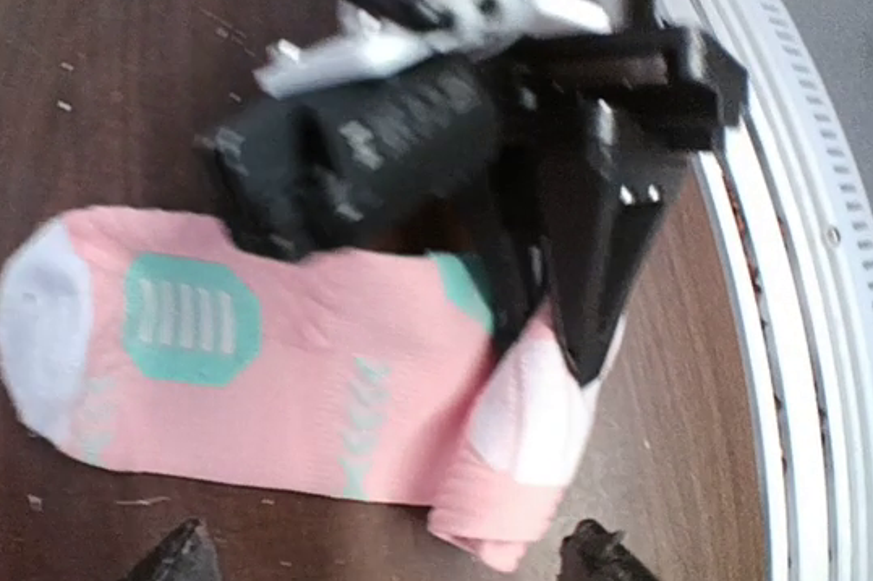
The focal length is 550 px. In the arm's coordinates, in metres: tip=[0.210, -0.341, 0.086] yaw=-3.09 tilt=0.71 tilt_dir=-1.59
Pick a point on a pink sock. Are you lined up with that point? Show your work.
Pink sock: at (169, 351)
Where the gripper would land if it went straight down: (373, 497)
Offset right in the picture ≈ -0.069 m
Offset up in the picture ≈ 0.046 m
Picture right, in the arm's axes = (cos(yaw), sin(yaw)) = (cos(-3.09), sin(-3.09)) = (-0.999, -0.052)
Picture up, in the arm's axes = (-sin(yaw), cos(yaw)) = (0.052, -0.999)
Move = offset right × picture right + offset up × picture up = -0.069 × (-0.999, -0.052) + 0.046 × (0.052, -0.999) = (0.071, -0.042) m
Goal = tip + move = (0.210, -0.341) + (0.071, -0.042) = (0.281, -0.383) m
Length of the move = √(0.071² + (-0.042)²) = 0.082 m
Lined up (within 0.02 m)? 0.082 ≥ 0.02, so no
